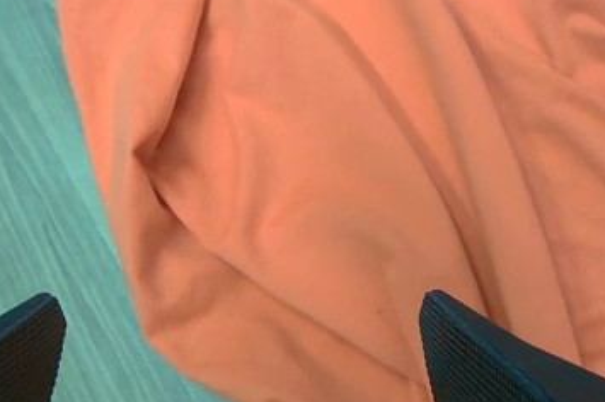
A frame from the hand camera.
- How much more must the gripper move forward for its fingers to be level with the fabric at <374, 77> in inches? No need to be exact. Leave out the unit.
= 7
- From the wrist camera, does the fabric at <374, 77> show up left or right of the gripper?
= right
